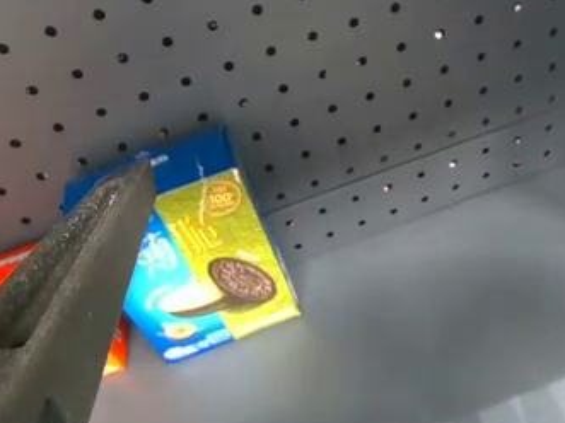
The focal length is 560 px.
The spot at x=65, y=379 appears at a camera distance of 87 mm.
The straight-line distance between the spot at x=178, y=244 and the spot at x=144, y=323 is 69 mm.
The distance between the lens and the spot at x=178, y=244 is 313 mm.
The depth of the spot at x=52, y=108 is 300 mm.
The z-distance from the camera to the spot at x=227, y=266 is 332 mm.
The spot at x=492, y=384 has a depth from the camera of 316 mm.
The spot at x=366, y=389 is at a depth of 334 mm.
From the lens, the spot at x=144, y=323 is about 352 mm away.
